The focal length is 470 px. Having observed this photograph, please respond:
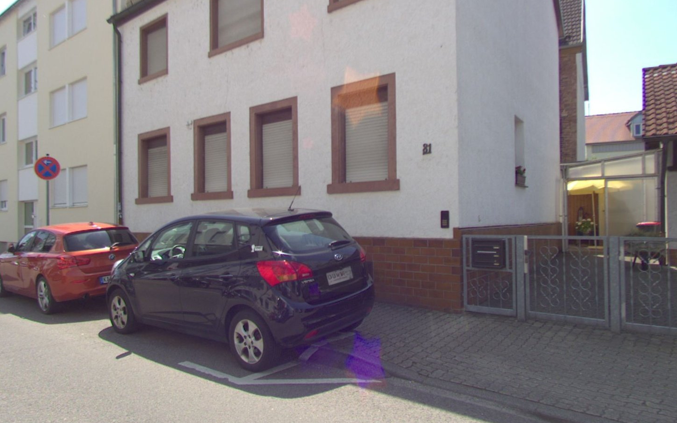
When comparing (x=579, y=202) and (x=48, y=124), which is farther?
(x=579, y=202)

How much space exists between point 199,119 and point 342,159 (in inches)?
162

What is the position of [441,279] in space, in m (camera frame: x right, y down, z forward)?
(1.50, 0.97, 7.01)

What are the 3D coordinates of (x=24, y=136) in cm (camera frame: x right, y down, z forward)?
(-1223, -286, 1742)

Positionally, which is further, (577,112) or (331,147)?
(577,112)

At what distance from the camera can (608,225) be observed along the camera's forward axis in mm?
14572

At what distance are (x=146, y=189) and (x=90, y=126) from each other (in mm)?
3808

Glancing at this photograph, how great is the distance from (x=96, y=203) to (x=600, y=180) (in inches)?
607

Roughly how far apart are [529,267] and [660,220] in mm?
9981

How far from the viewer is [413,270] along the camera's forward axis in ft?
23.9

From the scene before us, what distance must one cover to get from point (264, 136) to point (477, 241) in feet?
15.9

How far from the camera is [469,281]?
6861mm

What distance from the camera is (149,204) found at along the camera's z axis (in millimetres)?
11834

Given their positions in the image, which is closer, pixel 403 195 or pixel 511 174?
pixel 403 195

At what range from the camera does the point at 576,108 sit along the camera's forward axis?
801 inches

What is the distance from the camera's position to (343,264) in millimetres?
4945

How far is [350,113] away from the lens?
830cm

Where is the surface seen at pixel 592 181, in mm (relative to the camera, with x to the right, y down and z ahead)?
(7772, -881, 14931)

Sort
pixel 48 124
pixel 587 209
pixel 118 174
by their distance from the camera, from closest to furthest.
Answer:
pixel 118 174, pixel 48 124, pixel 587 209

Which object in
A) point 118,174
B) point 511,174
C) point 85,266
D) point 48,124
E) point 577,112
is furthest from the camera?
point 577,112

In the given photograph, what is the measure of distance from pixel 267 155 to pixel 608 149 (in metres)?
42.0

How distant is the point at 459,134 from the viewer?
6960 mm

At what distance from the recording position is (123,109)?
12.6m
